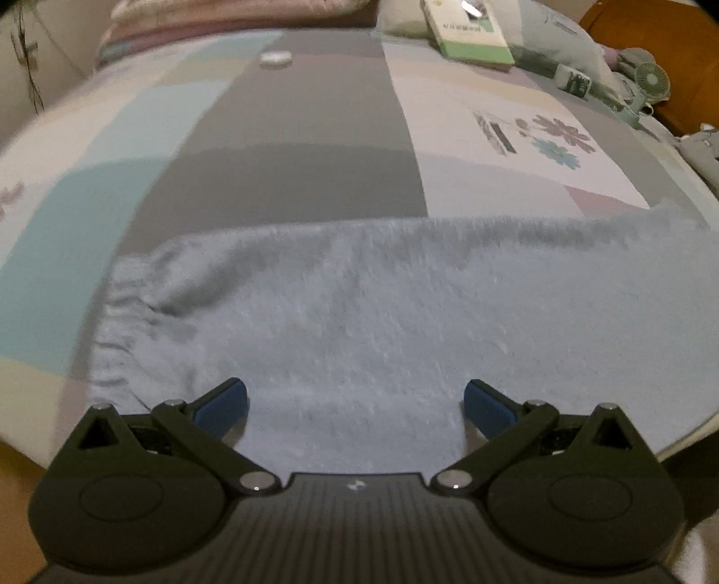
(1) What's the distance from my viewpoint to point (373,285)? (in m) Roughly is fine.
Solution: 0.19 metres
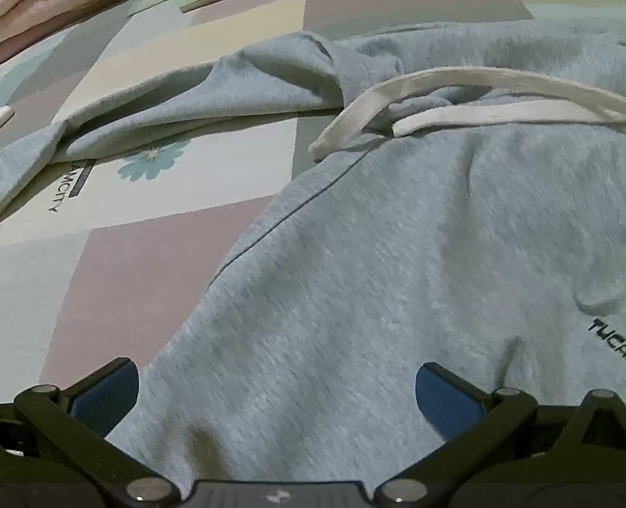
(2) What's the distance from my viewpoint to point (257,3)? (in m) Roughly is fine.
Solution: 0.52 metres
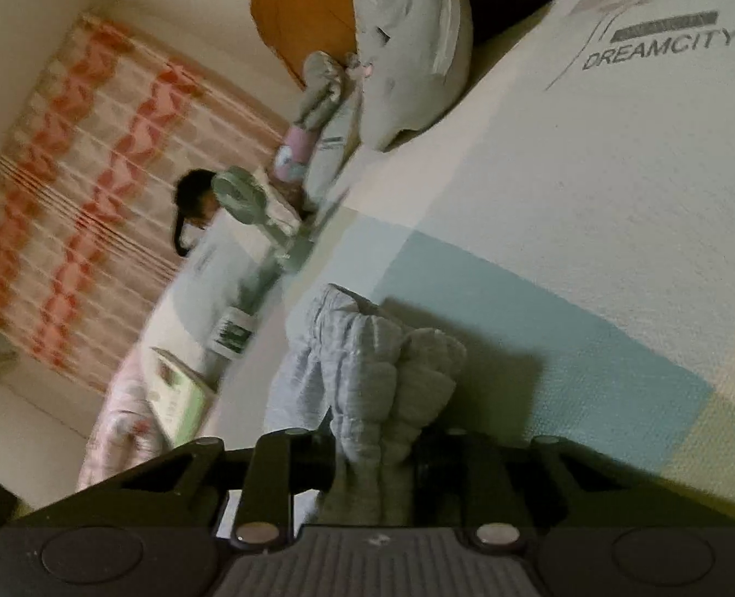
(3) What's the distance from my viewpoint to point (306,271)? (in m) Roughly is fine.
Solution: 0.58 metres
